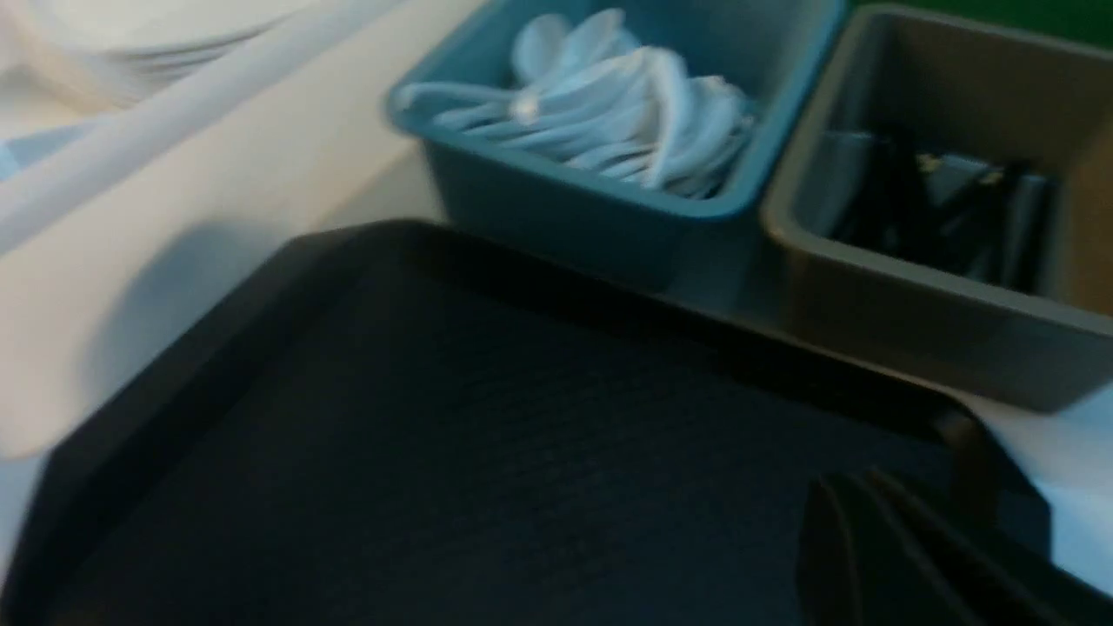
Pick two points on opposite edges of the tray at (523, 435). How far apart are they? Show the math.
Physical size ≈ 44.5 cm
Opposite edges: (85, 423), (943, 423)
Size in pixels = 943 - 85 = 858 px
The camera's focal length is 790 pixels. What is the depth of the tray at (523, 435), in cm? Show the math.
Distance from the camera = focal length * physical size / size in pixels = 790 * 44.5 / 858 = 41.0 cm
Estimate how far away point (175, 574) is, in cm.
35.9
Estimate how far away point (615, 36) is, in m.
0.569
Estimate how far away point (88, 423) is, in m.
0.380
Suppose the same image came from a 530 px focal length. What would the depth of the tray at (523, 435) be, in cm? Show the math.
Distance from the camera = focal length * physical size / size in pixels = 530 * 44.5 / 858 = 27.5 cm
